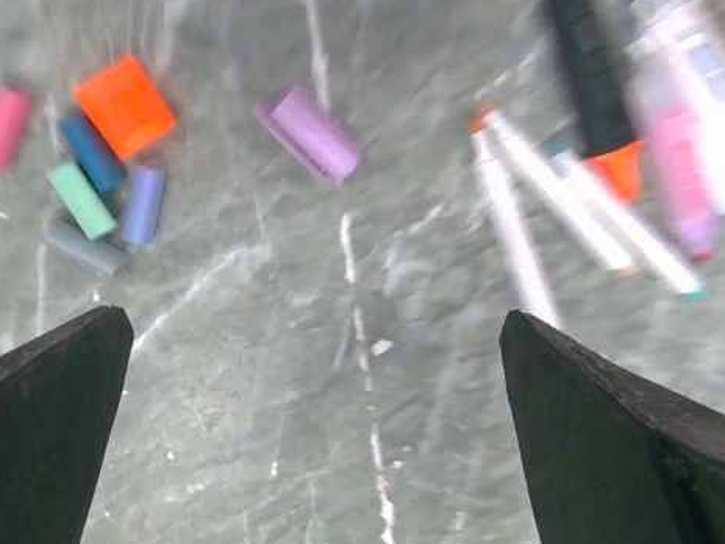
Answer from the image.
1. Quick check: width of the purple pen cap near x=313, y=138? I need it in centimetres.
about 2.2 centimetres
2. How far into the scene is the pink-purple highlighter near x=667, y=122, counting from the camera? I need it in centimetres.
about 30.8 centimetres
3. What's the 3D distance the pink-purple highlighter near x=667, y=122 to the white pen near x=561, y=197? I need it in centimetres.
about 6.0 centimetres
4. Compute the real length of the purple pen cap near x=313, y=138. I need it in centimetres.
about 3.9 centimetres
